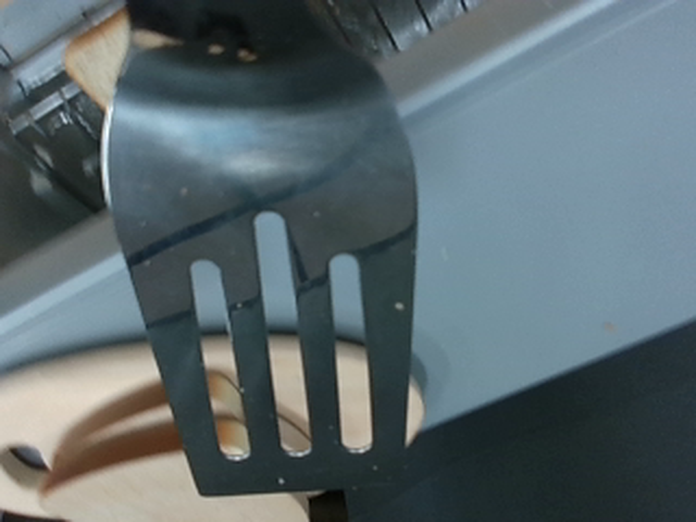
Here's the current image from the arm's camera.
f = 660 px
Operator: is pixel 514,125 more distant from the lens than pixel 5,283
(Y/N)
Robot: N
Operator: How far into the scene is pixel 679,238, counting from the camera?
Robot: About 27 centimetres from the camera.
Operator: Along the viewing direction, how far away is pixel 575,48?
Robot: About 21 centimetres from the camera.
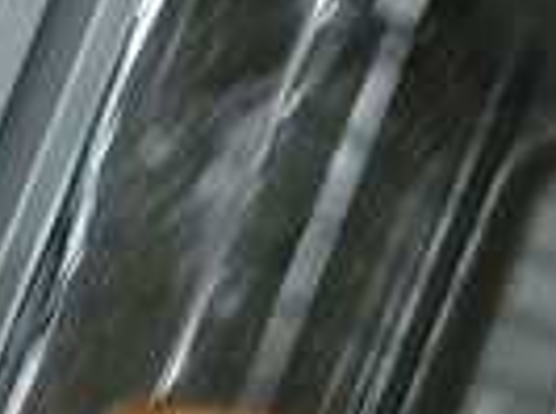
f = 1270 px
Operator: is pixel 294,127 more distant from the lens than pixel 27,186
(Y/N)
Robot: Y
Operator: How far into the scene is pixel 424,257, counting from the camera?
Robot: About 44 centimetres from the camera.
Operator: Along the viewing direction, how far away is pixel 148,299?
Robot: About 34 centimetres from the camera.
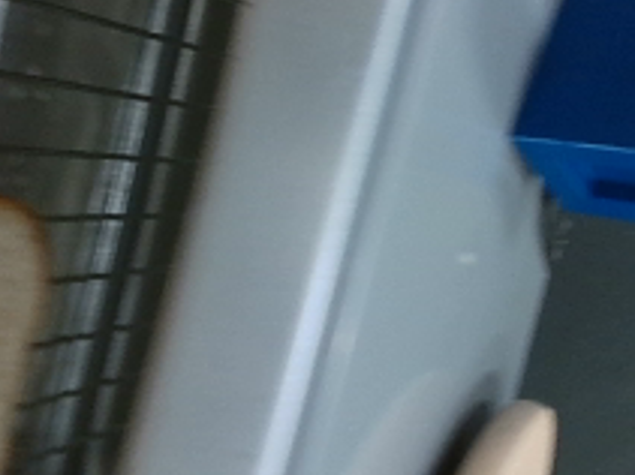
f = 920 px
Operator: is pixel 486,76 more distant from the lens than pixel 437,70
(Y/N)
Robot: Y
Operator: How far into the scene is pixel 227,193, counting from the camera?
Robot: About 14 centimetres from the camera.
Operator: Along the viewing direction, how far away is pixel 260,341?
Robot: About 15 centimetres from the camera.
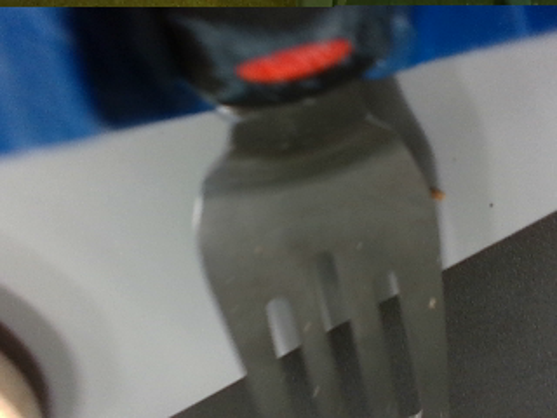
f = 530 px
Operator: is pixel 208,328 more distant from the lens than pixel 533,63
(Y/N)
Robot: Y
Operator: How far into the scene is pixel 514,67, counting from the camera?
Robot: About 9 centimetres from the camera.
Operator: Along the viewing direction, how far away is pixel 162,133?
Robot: About 9 centimetres from the camera.
